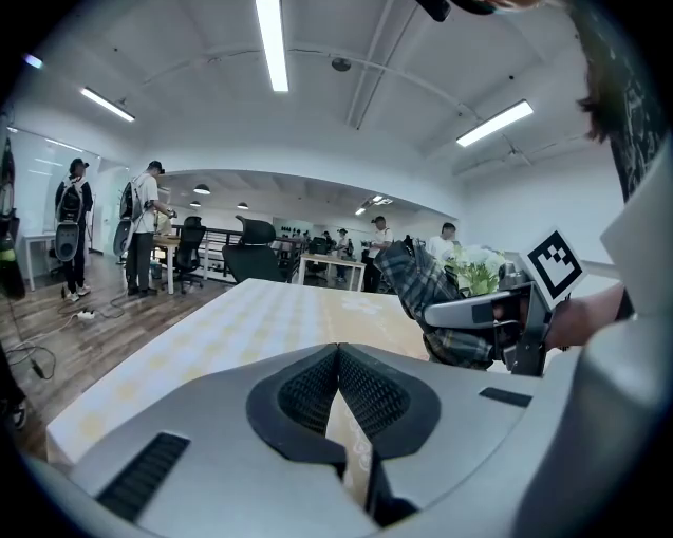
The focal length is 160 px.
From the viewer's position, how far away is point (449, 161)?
267.4cm

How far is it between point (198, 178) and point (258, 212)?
2.16 metres

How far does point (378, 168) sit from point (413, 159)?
87.9 cm

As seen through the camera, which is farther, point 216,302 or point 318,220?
point 318,220

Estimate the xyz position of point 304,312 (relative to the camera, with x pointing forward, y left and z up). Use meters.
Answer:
(0.509, 0.104, -0.143)

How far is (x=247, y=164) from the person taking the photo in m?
2.35

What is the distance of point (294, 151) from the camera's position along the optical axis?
242.9 cm

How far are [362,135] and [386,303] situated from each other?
3.29 m

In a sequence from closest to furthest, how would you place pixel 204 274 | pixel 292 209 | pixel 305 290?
pixel 305 290 → pixel 204 274 → pixel 292 209

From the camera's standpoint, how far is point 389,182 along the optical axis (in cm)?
272.4

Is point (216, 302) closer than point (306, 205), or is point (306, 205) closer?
point (216, 302)

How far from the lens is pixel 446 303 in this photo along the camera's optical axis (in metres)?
0.16

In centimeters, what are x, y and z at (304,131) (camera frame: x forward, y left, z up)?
(237.2, 58.5, 254.3)

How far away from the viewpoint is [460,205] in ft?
9.77

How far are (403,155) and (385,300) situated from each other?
10.835ft

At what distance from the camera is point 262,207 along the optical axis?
15.275 ft

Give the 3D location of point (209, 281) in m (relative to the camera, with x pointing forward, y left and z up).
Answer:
(2.745, 2.577, -0.265)

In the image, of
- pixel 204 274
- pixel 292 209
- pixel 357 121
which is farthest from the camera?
pixel 292 209

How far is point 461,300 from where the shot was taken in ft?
0.48

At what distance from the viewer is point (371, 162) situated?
263.0 cm

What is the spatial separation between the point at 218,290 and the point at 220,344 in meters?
2.87

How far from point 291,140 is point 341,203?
9.235ft
